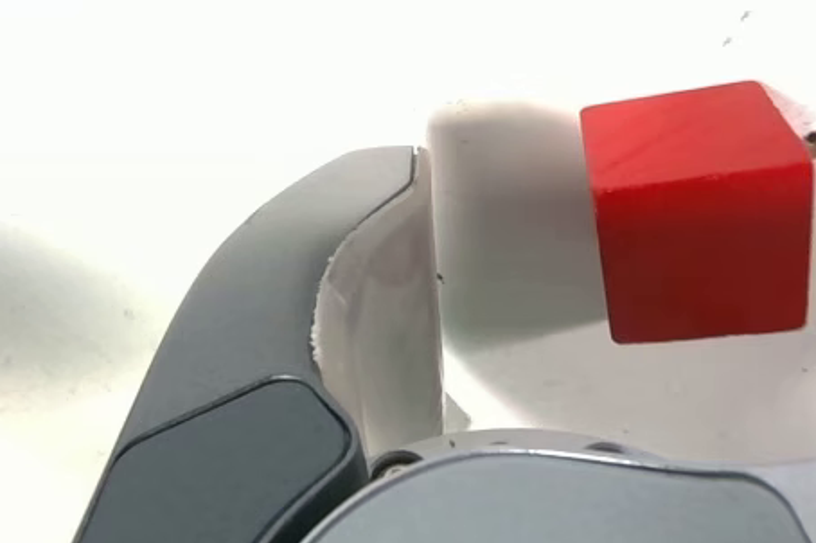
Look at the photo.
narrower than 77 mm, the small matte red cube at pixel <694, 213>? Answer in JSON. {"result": true}
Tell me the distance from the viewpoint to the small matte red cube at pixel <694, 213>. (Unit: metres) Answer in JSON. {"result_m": 0.132}
